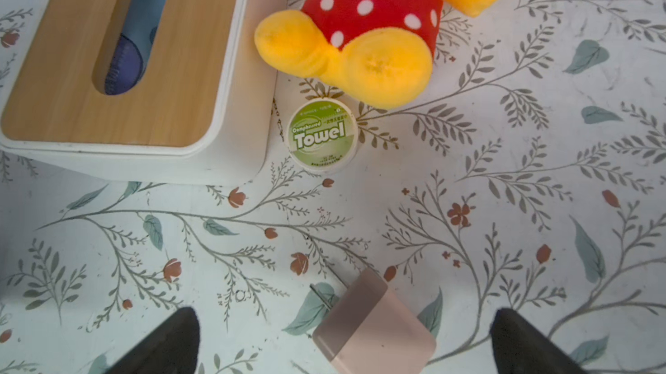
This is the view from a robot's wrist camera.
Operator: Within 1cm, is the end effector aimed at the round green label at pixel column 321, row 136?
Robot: no
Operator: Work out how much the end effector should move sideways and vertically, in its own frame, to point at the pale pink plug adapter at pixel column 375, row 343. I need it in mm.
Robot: right: 13mm, down: 48mm
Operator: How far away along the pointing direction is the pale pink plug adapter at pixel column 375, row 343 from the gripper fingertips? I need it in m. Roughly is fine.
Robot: around 0.03m
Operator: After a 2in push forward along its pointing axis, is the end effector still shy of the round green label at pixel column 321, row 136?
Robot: yes
